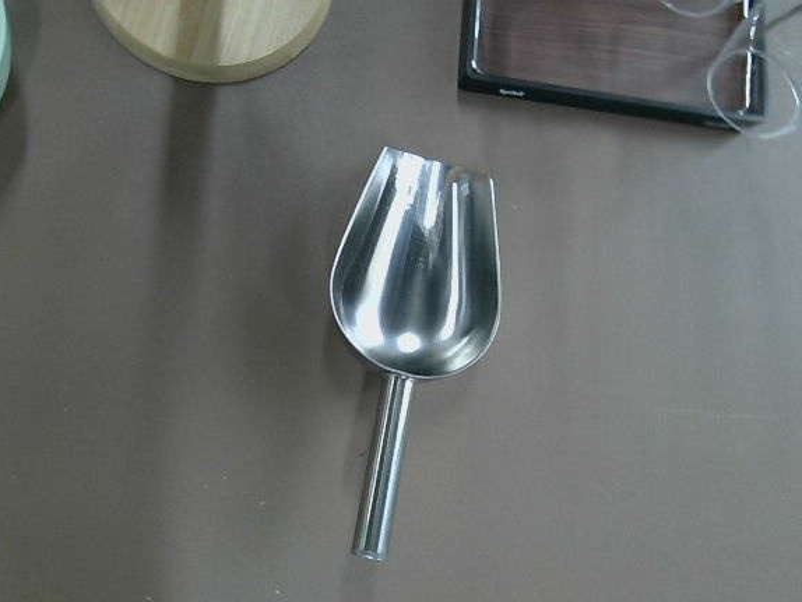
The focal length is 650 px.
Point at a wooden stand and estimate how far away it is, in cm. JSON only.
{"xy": [201, 41], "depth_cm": 38.1}
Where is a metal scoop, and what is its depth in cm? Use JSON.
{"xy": [415, 278], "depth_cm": 37.4}
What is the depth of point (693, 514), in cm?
40.8
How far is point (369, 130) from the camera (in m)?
0.40
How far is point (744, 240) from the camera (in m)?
0.43
